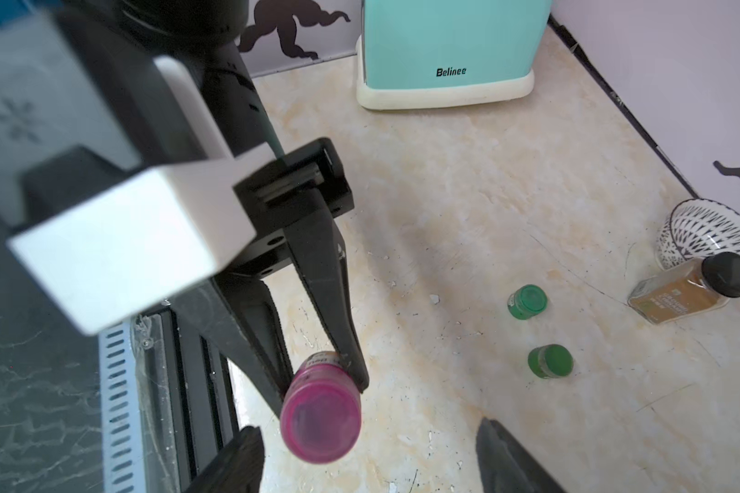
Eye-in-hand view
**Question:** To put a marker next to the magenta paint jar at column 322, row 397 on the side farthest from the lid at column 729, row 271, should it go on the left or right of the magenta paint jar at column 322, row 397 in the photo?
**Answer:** left

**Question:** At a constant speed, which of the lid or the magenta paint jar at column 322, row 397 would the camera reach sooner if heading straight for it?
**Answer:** the magenta paint jar

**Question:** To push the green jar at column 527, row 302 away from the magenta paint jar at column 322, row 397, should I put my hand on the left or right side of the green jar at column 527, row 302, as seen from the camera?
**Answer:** left

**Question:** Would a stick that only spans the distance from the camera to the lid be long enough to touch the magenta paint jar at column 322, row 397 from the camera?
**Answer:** yes

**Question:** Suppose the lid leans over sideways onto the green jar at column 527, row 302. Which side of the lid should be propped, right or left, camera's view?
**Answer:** left

